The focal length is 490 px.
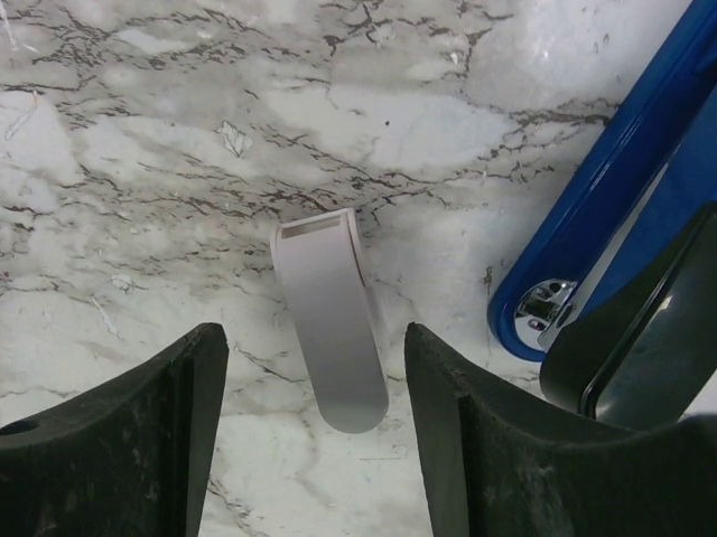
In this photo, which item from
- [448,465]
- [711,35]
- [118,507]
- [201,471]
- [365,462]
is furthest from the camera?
[365,462]

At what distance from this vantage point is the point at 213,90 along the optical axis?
149 mm

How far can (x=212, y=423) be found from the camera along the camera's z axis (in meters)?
0.129

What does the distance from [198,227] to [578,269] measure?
0.422 feet

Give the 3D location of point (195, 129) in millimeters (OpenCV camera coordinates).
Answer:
(-53, -45, 154)

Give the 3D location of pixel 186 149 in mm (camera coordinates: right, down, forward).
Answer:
(-56, -39, 156)

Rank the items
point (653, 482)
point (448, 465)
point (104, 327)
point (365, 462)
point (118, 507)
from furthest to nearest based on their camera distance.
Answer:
point (365, 462), point (104, 327), point (448, 465), point (118, 507), point (653, 482)

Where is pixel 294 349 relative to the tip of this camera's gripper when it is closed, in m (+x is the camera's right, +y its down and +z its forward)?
(-0.011, 0.011, 0.037)

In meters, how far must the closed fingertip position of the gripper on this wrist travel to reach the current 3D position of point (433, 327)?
0.054

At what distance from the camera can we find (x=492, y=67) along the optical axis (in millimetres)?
149

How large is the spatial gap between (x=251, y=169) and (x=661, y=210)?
118 millimetres

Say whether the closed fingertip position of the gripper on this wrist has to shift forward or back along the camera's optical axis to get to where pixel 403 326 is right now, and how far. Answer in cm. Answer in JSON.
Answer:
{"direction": "forward", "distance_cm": 3.4}

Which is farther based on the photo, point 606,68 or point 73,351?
point 73,351

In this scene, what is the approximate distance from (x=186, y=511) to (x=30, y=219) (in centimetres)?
12.1

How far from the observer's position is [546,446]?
0.166 feet

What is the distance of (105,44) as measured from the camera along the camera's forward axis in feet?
0.471

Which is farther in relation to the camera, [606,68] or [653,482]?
[606,68]

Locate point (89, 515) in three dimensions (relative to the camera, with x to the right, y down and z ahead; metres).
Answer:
(-0.037, 0.034, 0.064)

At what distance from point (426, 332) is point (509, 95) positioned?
3.09 inches

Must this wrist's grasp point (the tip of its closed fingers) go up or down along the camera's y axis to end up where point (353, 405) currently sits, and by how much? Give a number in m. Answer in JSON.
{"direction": "down", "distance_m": 0.021}

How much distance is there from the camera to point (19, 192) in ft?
0.526

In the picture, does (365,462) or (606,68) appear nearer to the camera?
(606,68)

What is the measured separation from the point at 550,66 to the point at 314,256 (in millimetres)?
92

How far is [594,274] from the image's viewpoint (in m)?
0.147

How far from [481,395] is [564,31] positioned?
115mm

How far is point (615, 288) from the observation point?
130 mm

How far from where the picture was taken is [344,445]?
20.4 centimetres
